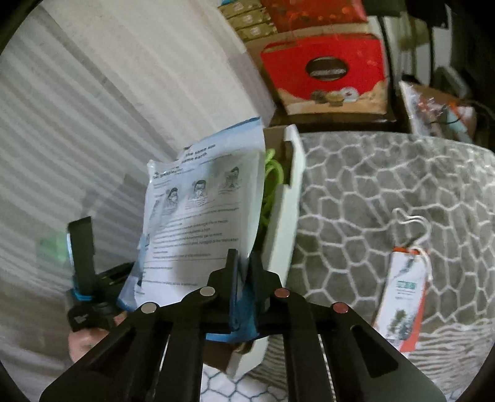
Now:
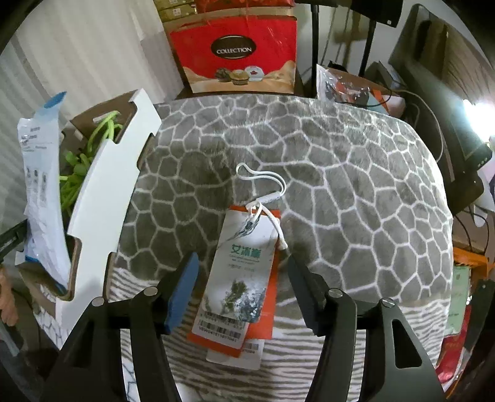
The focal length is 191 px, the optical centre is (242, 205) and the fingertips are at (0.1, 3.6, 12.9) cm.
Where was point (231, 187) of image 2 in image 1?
[392, 230]
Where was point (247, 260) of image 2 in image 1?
[407, 292]
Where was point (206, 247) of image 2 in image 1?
[376, 284]
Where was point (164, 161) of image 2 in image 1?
[324, 202]
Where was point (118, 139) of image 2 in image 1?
[288, 184]
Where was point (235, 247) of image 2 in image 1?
[400, 282]
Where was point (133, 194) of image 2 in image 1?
[296, 235]
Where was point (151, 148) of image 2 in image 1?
[303, 187]
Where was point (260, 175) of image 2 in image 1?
[412, 219]
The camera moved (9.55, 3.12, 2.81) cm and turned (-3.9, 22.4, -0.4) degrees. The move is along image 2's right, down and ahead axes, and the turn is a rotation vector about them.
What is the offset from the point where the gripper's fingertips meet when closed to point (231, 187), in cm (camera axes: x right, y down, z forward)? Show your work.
In image 1: (392, 230)
Lens distortion: too large to triangulate
Estimated depth ~ 17.1 cm
Right of the camera = (x - centre x) * depth / focal length = (231 - 242) * 17.1 / 191 = -1.0 cm
Down from the camera = (y - centre y) * depth / focal length = (187 - 205) * 17.1 / 191 = -1.6 cm
Offset = (right, down, depth) - fingertips = (-1.0, -1.6, 17.1) - (0.1, 3.6, 12.9) = (-1.1, -5.2, 4.2) cm
Between the fingers? no
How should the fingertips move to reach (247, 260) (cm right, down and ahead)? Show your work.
In image 1: (407, 292)
Lens distortion: too large to triangulate
Estimated depth ~ 14.4 cm
Right of the camera ~ 0.4 cm
Down from the camera ~ 4.3 cm
Offset = (right, down, depth) - fingertips = (0.4, 4.3, 14.4) - (0.1, 3.6, 12.9) = (0.3, 0.7, 1.5) cm
Between the fingers? maybe
